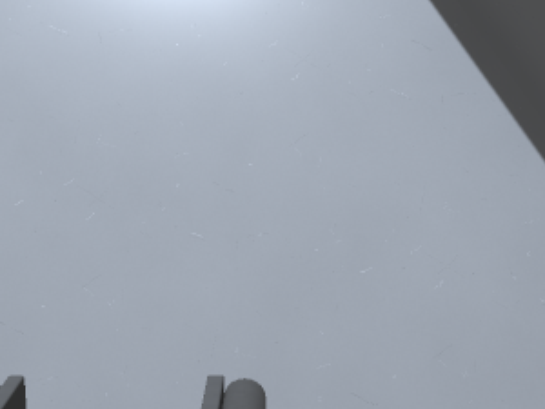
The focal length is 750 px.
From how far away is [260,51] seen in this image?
20.3cm

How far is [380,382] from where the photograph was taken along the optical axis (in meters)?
0.206

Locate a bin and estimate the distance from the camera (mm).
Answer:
(198, 142), 204 mm

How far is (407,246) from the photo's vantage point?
0.672ft

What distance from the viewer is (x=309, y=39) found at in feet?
0.666

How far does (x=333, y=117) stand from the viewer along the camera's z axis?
204 millimetres

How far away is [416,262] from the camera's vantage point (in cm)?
20.5

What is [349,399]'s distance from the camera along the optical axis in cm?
20.6

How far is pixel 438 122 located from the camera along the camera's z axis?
0.204 metres
